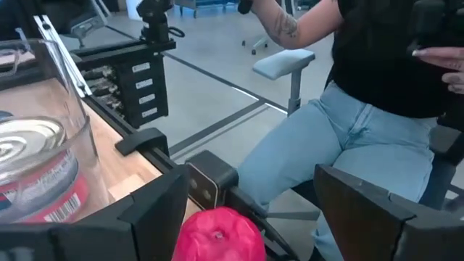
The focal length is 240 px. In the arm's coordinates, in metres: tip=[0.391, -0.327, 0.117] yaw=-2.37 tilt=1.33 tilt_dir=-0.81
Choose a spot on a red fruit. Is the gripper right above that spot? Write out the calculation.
Red fruit: at (220, 235)
Going straight down, the gripper lands at: (246, 253)
Error right in the image ≈ -0.017 m
Error up in the image ≈ 0.012 m
Image right, in the arm's axes = (cos(yaw), sin(yaw)) = (cos(-2.37), sin(-2.37)) = (-0.717, -0.697)
Image up, in the arm's axes = (-sin(yaw), cos(yaw)) = (0.697, -0.717)
Move = error right × image right + error up × image up = -0.017 × (-0.717, -0.697) + 0.012 × (0.697, -0.717) = (0.021, 0.003) m
New position = tip + move = (0.391, -0.327) + (0.021, 0.003) = (0.412, -0.324) m
Distance to move = √(0.021² + 0.003²) = 0.021 m
Lined up (within 0.02 m)? 0.021 ≥ 0.02, so no
